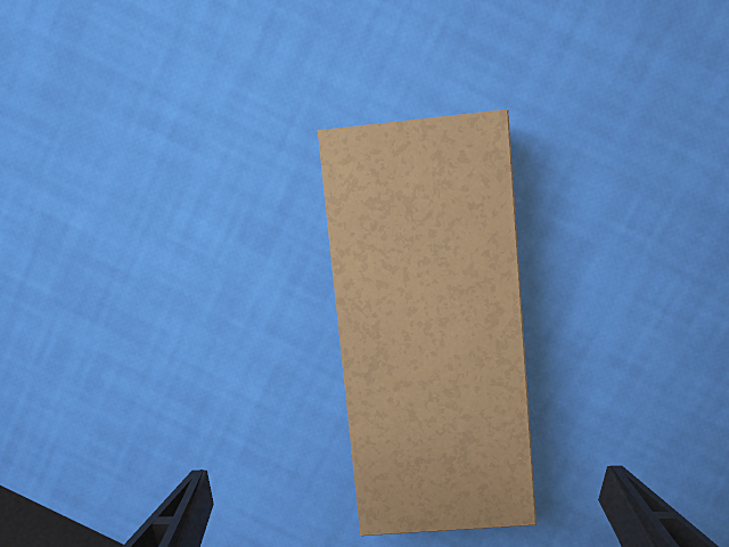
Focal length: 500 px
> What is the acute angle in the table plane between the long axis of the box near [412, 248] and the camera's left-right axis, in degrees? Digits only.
84
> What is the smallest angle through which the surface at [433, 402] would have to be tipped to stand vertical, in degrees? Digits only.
90
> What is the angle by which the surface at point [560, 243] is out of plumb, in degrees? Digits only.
90
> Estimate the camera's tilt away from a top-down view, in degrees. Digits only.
7
